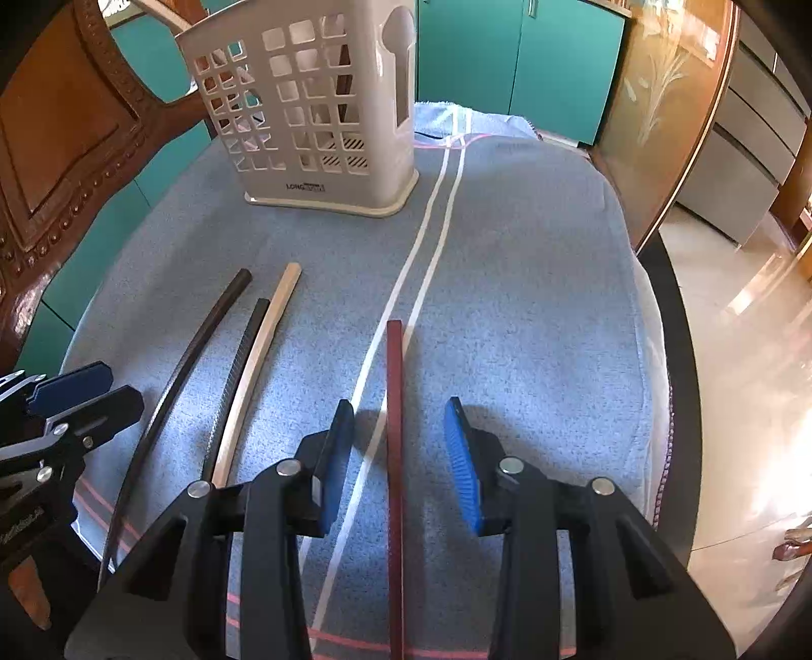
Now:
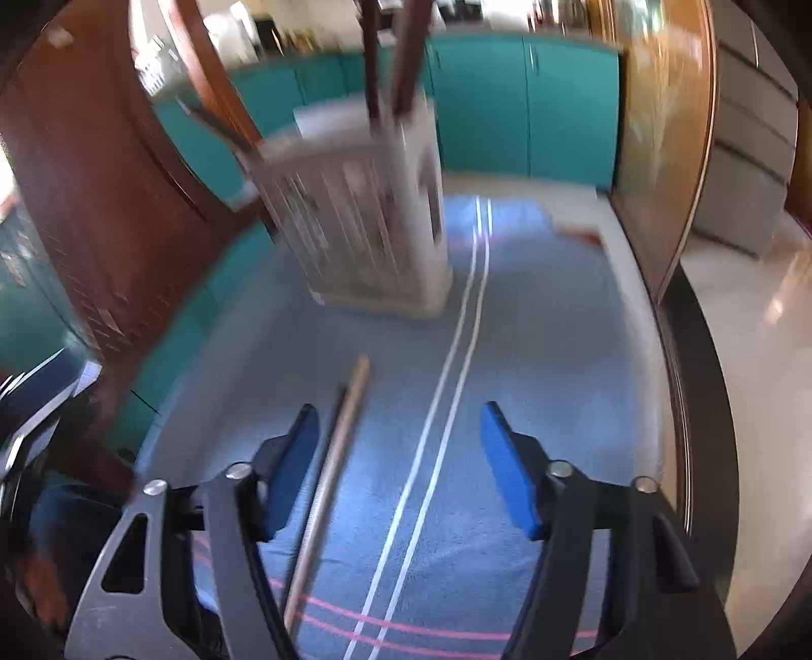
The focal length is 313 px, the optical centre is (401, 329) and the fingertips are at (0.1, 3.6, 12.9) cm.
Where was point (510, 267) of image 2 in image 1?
[490, 173]
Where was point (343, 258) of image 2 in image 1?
[281, 144]
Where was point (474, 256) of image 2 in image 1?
[446, 156]
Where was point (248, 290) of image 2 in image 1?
[174, 196]
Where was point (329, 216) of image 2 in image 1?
[266, 87]
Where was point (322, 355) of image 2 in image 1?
[246, 263]
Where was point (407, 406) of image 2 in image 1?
[346, 324]
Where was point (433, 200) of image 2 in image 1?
[401, 84]
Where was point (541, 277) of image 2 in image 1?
[527, 188]
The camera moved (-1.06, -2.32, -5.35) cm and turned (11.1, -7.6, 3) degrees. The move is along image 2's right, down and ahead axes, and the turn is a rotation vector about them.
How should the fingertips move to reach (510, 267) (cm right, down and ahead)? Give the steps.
Same point in image 1: (490, 173)
Lens distortion: too large to triangulate
Depth by eye: about 26.5 cm
Right of the camera: about 9.8 cm
Down from the camera: about -5.5 cm
Offset = (right, down, depth) - fingertips = (9.8, -5.5, 26.5) - (0.1, 3.6, 12.9) = (9.7, -9.1, 13.6) cm
Is that point where the fingertips would close? no
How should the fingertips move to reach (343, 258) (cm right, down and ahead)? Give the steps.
Same point in image 1: (281, 144)
Lens distortion: too large to triangulate
Depth by eye: about 23.4 cm
Right of the camera: about -4.5 cm
Down from the camera: about -5.5 cm
Offset = (right, down, depth) - fingertips = (-4.5, -5.5, 23.4) - (0.1, 3.6, 12.9) = (-4.6, -9.1, 10.5) cm
Is that point where the fingertips would close? no
